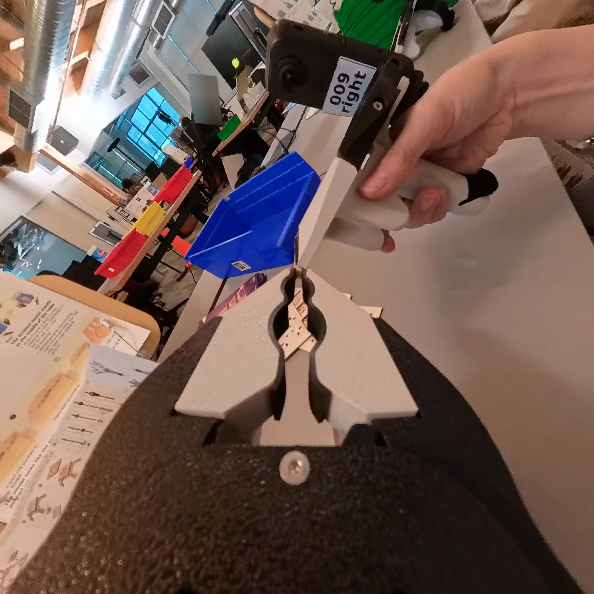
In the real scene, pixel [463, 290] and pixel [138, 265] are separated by 1950 millimeters, point to point.
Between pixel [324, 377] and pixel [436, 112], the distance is 173 millimeters.
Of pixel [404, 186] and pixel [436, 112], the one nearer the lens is pixel [436, 112].
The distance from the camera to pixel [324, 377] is 73 millimeters.
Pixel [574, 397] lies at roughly 161 millimeters from the camera.
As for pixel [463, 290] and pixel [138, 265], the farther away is pixel [138, 265].
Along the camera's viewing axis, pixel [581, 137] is 177 millimeters out.
